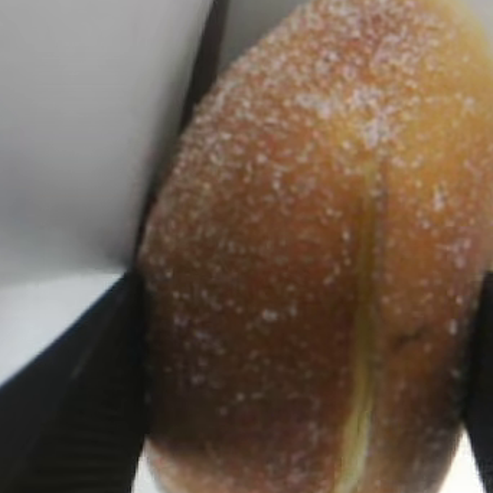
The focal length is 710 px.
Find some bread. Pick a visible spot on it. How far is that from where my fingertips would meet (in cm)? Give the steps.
Where the fingertips would meet: pixel (307, 325), depth ≈ 12.1 cm
Bread: pixel (326, 263), depth ≈ 10.1 cm
Ahead = object depth − fingertip depth = 10.1 − 12.1 = -2.0 cm
Right of the fingertips ≈ 0.3 cm
Down from the fingertips ≈ -1.3 cm
Straight-line distance = √(ahead² + right² + down²) = √((-2.0)² + 0.3² + (-1.3)²) = 2.4 cm
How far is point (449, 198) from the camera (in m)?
0.103
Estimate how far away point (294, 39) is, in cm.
11.1
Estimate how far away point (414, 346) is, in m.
0.102
